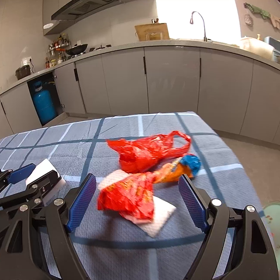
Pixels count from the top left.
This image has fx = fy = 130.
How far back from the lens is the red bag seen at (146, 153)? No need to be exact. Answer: About 20 centimetres from the camera.
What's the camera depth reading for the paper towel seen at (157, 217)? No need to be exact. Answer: It's roughly 13 centimetres from the lens.
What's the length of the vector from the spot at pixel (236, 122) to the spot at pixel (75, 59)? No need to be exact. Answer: Roughly 167 centimetres in a straight line.
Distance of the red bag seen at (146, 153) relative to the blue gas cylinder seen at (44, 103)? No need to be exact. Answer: Straight line: 181 centimetres.
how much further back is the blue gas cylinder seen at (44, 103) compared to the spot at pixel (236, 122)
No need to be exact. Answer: by 50 centimetres
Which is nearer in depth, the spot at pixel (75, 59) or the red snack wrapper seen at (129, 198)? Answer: The red snack wrapper seen at (129, 198) is in front.
